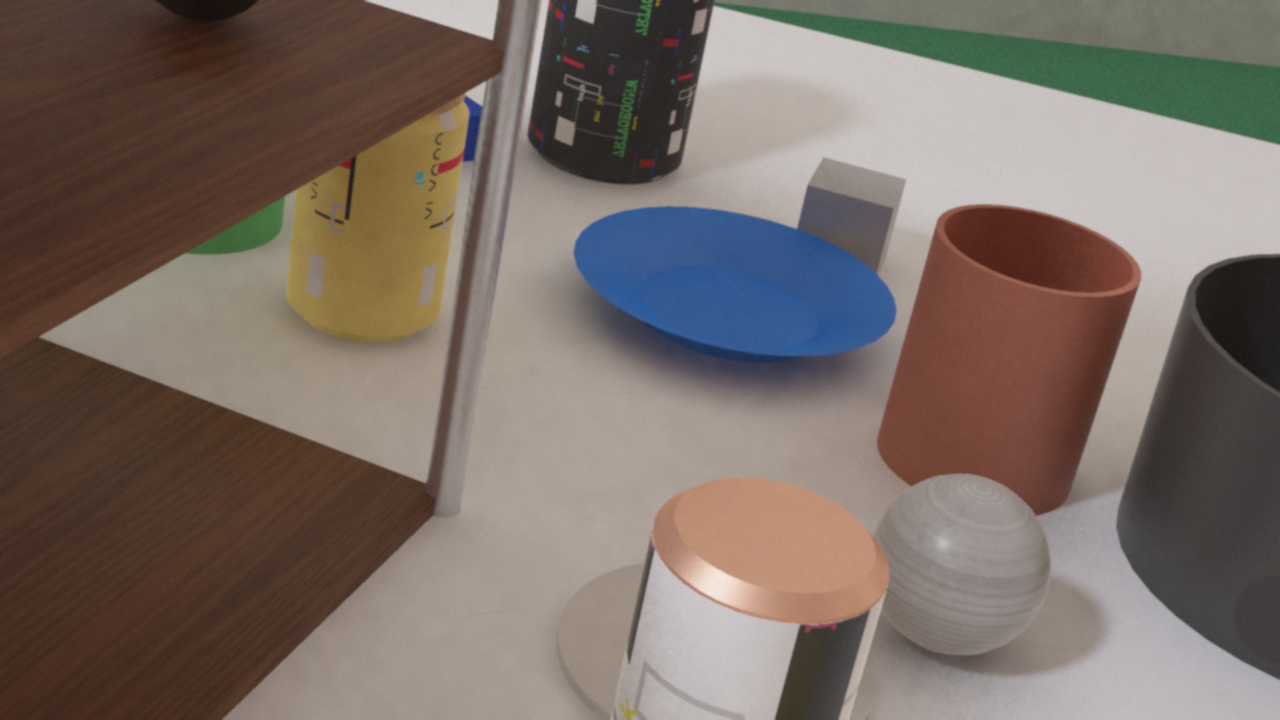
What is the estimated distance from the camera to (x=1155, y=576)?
67.8cm

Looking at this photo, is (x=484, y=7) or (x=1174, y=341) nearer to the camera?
(x=1174, y=341)

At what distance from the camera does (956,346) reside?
2.257 ft

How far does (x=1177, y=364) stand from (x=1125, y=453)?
10.7cm

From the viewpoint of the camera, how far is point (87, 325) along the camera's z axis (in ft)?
2.339

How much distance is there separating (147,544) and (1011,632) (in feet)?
0.893

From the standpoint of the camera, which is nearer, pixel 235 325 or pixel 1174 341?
pixel 1174 341

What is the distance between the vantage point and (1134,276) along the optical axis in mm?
692

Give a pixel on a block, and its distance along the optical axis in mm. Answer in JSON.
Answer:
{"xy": [852, 209], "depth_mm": 860}

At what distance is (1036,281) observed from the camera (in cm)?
74.2

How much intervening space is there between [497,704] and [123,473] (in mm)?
154

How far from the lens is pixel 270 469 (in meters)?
0.635

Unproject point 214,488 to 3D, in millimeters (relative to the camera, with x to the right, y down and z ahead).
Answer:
(-139, 42, 619)

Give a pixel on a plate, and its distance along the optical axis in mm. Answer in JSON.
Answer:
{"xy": [734, 283], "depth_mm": 841}

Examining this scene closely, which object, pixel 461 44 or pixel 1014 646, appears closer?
pixel 461 44

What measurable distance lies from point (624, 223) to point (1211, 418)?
295 mm

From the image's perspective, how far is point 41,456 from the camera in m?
0.618

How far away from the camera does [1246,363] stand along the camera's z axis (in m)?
0.753

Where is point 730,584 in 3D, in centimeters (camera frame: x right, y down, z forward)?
(1.9, 4.7, 39.6)
